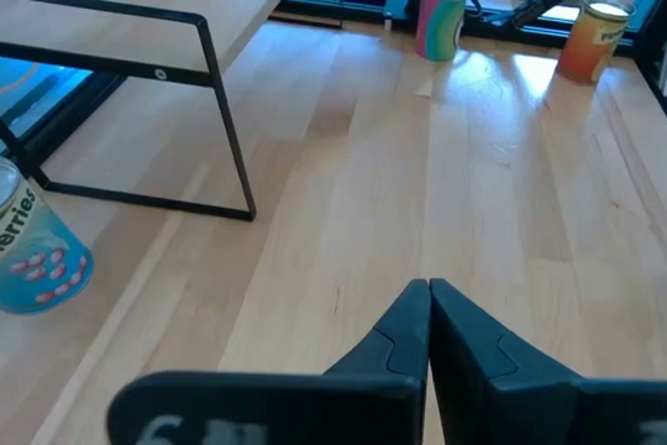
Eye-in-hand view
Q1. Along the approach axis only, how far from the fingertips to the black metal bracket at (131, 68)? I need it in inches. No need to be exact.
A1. 7

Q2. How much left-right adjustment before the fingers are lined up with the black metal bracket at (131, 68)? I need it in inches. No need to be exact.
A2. 7 to the left

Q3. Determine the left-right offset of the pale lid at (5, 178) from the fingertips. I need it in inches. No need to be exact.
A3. 10 to the left

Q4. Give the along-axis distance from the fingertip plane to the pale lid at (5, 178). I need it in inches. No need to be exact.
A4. 6

